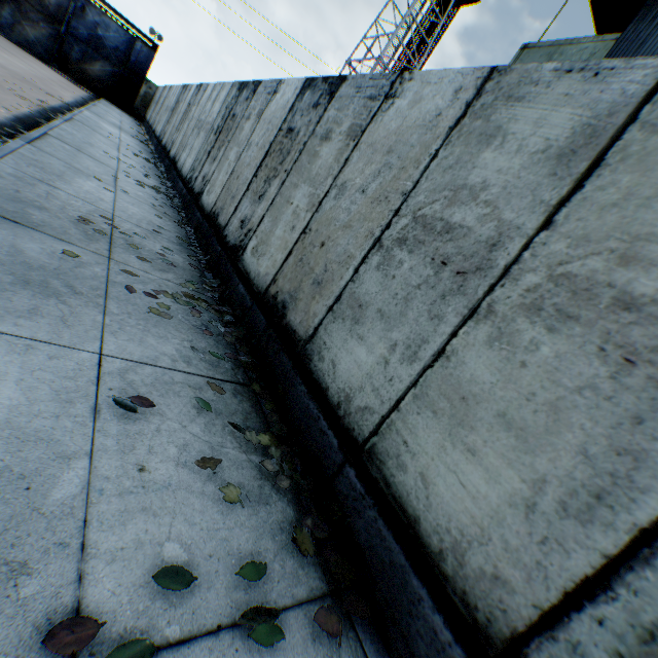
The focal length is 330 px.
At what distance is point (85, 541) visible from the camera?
4.74 ft

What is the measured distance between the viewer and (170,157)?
1251 cm

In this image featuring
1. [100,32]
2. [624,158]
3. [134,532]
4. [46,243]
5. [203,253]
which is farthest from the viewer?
[100,32]

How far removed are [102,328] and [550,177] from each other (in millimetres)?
3423

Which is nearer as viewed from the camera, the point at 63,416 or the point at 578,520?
the point at 578,520

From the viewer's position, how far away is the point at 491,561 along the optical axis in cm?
164

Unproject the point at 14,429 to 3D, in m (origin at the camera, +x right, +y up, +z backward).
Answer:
(-1.58, -0.51, -1.66)

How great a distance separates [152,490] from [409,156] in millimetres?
3203

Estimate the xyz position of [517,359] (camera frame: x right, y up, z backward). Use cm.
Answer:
(105, -17, -184)

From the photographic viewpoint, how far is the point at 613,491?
142 cm

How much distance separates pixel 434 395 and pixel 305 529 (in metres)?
1.22

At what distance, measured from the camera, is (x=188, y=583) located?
4.95 feet

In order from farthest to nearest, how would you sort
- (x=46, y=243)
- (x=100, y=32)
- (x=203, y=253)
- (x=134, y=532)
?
(x=100, y=32) → (x=203, y=253) → (x=46, y=243) → (x=134, y=532)

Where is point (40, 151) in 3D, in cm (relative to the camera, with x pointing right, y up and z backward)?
(-495, 304, -565)

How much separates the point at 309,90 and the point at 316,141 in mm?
1316

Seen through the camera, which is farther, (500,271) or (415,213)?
(415,213)

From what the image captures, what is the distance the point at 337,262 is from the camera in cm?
326

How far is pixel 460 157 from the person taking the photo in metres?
2.56

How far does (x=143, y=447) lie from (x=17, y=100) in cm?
1217

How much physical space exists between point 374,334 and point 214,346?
6.04 ft

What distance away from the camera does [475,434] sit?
6.16 feet

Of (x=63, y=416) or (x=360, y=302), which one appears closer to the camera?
(x=63, y=416)

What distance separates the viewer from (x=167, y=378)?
8.71 feet
